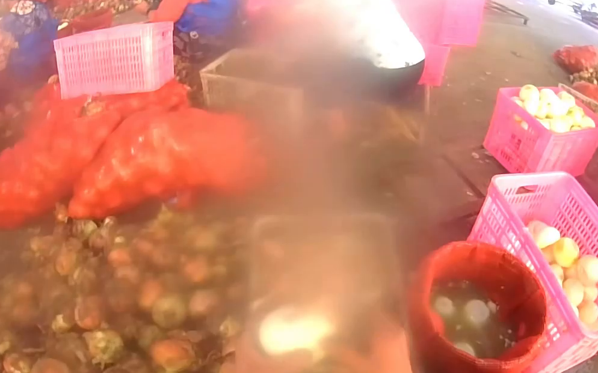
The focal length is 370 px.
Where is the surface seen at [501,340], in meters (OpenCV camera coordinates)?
(0.478, 0.357, 0.720)

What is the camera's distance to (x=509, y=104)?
1288 mm

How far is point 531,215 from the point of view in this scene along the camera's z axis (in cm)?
102.1

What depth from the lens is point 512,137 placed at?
128.3cm

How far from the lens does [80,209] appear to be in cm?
118.0

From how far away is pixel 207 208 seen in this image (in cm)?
129.9

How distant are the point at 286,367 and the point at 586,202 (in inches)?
39.66

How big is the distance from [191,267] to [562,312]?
943 millimetres

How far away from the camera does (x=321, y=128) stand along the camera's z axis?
144.6cm

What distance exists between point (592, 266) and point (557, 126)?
0.57 m

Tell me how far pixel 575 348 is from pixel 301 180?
3.527 ft

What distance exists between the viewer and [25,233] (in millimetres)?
1199

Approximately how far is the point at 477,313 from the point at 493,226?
9.89 inches

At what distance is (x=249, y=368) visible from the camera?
0.38 metres

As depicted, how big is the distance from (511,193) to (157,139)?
3.739ft

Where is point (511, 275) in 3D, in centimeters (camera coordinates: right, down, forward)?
(49.2, 20.2, 73.5)

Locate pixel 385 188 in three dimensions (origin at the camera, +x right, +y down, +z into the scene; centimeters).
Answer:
(36.4, 0.9, 152.7)

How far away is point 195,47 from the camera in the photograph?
1844 mm
